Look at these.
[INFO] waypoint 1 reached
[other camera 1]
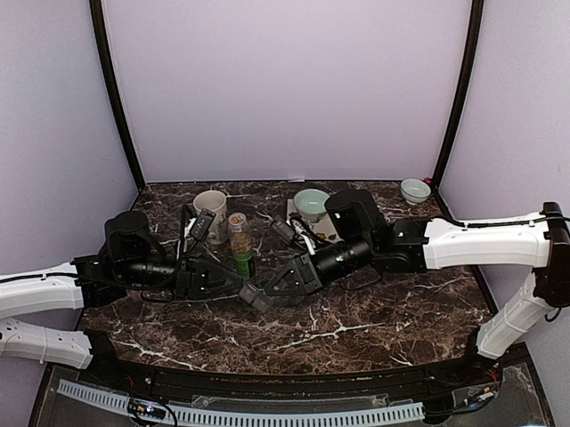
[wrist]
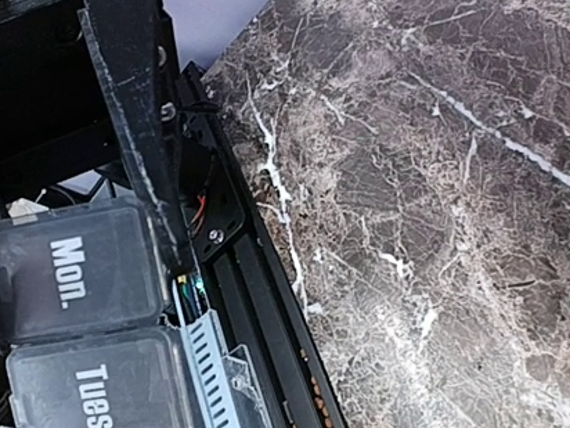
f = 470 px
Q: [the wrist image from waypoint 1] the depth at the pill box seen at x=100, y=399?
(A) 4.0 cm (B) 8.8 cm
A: (B) 8.8 cm
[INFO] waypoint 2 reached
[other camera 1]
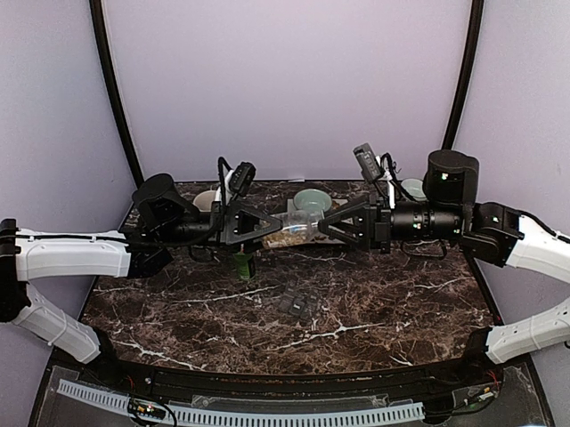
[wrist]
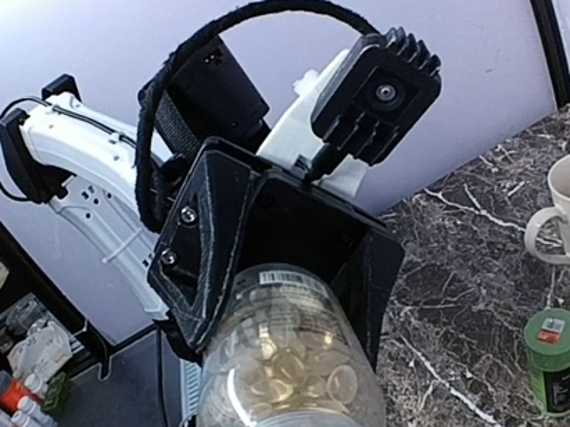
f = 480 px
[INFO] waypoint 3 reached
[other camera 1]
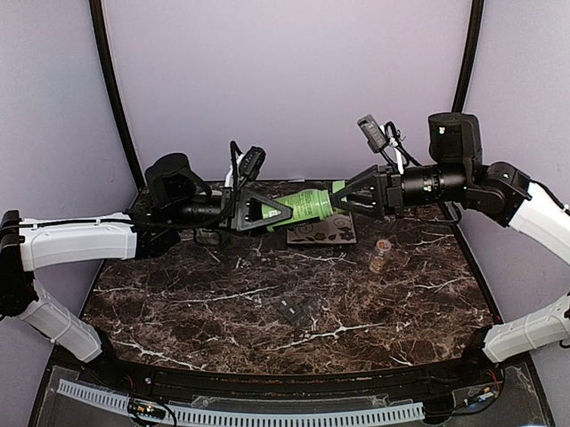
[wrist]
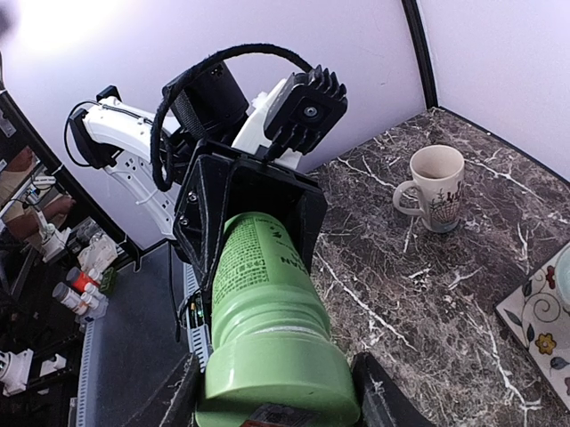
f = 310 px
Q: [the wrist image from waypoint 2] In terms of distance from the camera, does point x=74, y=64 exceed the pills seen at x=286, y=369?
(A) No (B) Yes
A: (B) Yes
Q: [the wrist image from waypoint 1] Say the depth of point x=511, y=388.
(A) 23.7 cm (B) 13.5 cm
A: (A) 23.7 cm
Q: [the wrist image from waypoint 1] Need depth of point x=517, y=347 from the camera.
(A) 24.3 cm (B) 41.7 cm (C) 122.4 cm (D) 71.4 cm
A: (A) 24.3 cm
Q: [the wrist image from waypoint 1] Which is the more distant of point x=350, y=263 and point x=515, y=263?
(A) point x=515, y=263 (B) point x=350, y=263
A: (B) point x=350, y=263
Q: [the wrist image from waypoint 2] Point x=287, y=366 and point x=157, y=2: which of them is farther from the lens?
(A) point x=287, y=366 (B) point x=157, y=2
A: (B) point x=157, y=2
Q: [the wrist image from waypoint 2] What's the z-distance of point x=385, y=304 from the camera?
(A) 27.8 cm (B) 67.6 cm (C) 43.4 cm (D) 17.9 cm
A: (D) 17.9 cm
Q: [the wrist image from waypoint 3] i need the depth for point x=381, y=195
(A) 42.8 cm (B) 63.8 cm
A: (B) 63.8 cm
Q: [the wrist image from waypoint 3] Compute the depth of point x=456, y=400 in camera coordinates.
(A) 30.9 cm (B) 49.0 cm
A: (A) 30.9 cm
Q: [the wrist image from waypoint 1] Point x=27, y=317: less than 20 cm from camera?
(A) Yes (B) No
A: (A) Yes
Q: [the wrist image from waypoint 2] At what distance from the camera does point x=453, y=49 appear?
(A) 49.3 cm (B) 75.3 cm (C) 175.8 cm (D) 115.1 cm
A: (B) 75.3 cm
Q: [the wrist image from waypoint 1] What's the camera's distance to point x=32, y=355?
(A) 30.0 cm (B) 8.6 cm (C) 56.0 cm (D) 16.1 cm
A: (B) 8.6 cm
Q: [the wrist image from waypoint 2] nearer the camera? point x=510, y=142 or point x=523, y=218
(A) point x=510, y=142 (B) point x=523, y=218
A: (B) point x=523, y=218
